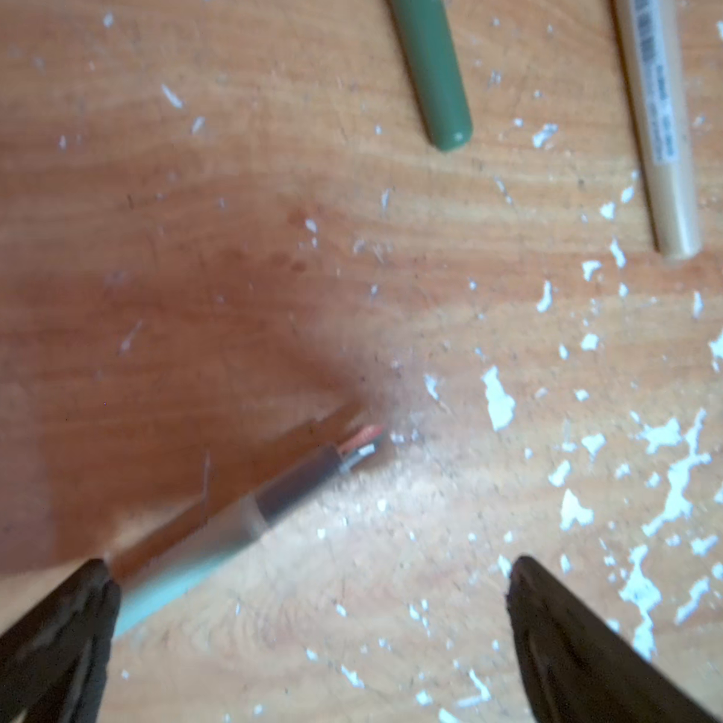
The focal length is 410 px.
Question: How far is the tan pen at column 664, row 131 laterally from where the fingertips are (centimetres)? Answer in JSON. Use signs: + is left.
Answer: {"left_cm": -10.5}

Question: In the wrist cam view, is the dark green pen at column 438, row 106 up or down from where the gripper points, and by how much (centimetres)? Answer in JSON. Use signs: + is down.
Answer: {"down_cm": -9.2}

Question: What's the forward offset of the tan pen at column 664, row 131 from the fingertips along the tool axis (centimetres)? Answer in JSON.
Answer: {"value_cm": 6.8}

